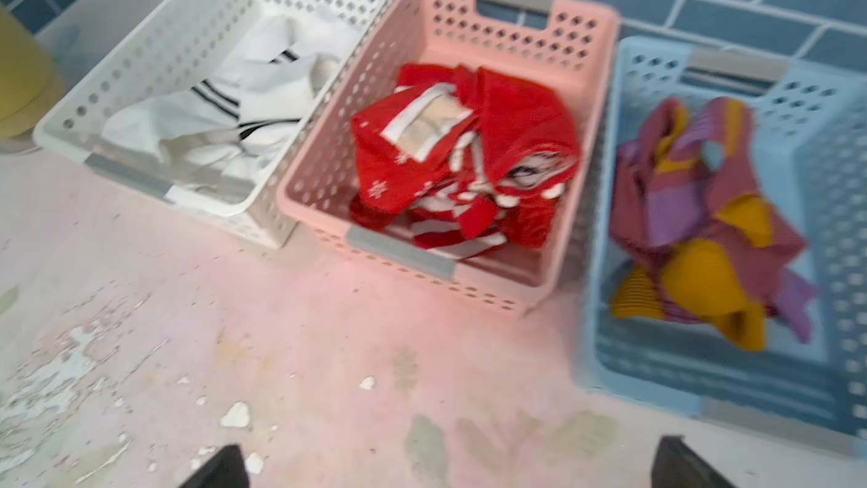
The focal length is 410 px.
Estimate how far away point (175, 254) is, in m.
0.382
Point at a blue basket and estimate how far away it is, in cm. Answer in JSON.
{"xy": [860, 393], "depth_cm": 30.0}
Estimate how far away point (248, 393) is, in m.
0.325
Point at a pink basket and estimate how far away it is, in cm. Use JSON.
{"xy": [430, 29], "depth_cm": 47.6}
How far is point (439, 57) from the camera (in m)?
0.488
